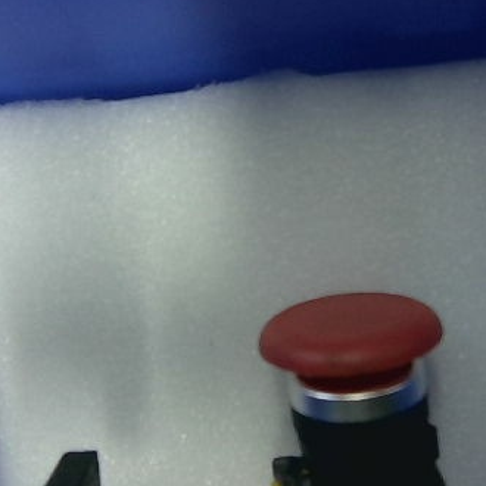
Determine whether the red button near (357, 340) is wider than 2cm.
yep
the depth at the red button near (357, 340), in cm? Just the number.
13.3
